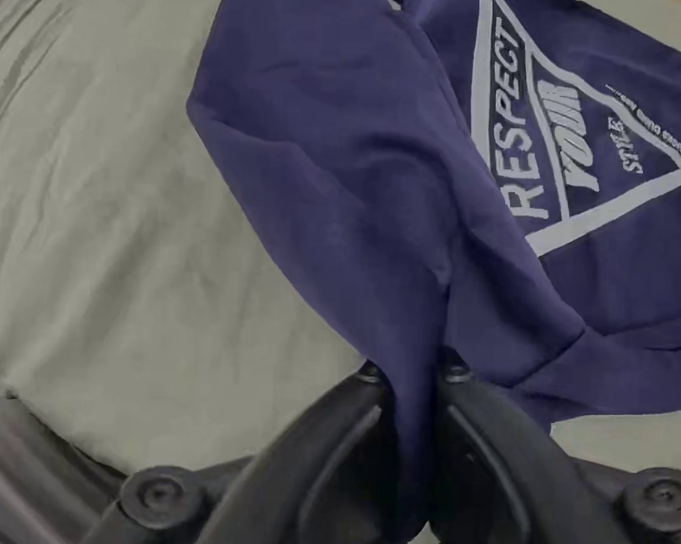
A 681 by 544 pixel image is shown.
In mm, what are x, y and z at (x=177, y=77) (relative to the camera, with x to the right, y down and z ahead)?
(-123, -128, 207)

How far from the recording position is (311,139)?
15.9 cm

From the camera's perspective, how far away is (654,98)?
20.8 centimetres

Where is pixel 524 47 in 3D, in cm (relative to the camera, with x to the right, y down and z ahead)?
(14.0, -17.6, 20.7)

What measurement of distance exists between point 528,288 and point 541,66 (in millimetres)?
205

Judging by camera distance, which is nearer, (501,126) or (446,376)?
(446,376)

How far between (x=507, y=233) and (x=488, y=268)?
1.7cm

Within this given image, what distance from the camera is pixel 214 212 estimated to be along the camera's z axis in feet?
0.587

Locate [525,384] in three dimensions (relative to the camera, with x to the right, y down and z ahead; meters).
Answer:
(0.078, 0.053, 0.135)

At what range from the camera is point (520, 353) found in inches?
5.33

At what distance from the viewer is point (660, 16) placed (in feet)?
0.904

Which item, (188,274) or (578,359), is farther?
(188,274)

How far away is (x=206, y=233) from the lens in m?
0.175

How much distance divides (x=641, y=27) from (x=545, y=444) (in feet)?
1.725

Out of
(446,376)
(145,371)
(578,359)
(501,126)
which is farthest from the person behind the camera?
(501,126)

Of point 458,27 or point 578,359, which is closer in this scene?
point 578,359

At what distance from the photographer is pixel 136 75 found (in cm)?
20.9

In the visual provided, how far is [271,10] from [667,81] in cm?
40.0

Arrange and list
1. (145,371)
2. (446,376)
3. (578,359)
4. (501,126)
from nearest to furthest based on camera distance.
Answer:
(446,376) < (578,359) < (145,371) < (501,126)

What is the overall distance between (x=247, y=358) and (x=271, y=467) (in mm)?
95

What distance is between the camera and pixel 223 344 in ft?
0.526

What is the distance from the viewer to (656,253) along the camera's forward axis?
0.163m

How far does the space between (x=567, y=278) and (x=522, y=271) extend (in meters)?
0.056
